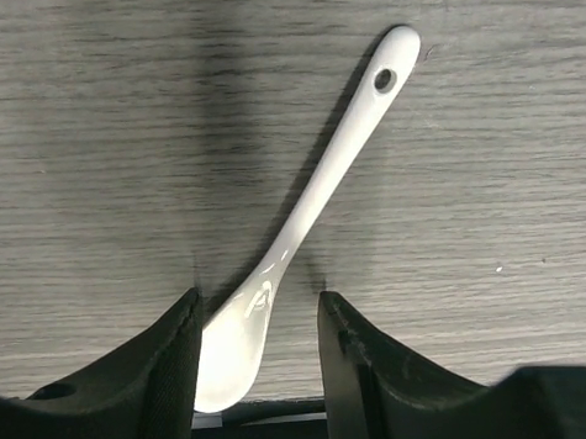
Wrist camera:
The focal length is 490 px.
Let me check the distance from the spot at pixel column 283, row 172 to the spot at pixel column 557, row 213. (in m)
0.084
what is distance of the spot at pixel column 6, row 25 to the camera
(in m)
0.105
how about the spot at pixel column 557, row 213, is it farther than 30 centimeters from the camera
nope
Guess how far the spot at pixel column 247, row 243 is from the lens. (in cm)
14.1
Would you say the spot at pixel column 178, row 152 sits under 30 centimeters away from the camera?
yep
